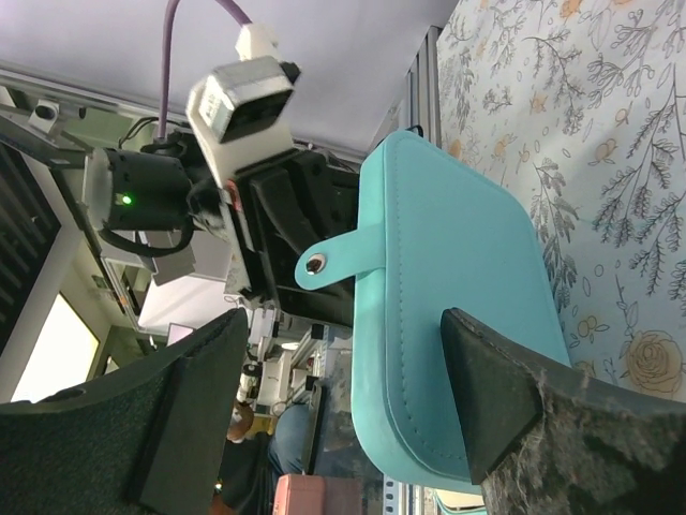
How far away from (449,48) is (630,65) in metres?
0.310

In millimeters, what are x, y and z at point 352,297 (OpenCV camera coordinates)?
(3, 21, 257)

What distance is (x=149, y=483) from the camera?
0.075 m

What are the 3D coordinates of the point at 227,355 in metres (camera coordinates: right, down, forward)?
(-0.035, 0.027, 0.122)

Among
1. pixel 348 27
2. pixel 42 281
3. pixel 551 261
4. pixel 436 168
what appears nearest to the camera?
pixel 436 168

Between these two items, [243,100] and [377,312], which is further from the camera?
[243,100]

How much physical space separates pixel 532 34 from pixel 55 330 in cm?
488.7

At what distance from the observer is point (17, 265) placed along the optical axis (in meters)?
3.739

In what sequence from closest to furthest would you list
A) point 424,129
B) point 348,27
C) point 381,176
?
point 381,176
point 424,129
point 348,27

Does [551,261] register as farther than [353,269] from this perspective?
Yes

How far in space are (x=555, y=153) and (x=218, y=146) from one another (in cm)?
21.4

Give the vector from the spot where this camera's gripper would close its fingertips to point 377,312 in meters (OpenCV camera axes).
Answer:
(0.012, 0.000, 0.003)

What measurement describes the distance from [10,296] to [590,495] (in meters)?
4.778

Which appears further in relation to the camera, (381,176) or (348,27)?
(348,27)

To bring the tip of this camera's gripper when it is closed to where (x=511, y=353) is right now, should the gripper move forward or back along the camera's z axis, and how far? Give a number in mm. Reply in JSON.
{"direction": "back", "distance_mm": 52}

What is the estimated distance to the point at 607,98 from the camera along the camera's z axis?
0.239m

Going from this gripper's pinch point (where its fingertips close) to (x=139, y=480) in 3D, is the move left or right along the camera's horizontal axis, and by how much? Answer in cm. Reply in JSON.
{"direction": "left", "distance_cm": 3.5}

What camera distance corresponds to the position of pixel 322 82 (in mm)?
679

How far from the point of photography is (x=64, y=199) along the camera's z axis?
12.682 ft

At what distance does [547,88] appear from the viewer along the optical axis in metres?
0.296

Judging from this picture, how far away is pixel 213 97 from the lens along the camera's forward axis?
222mm

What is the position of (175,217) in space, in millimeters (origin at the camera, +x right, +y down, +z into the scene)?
(-122, -32, 299)

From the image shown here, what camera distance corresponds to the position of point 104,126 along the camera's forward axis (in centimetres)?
77.8

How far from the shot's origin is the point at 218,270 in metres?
2.358

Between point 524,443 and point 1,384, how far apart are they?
4636 millimetres

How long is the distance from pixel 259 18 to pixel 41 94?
43.1cm

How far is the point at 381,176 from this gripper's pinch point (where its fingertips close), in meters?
0.071
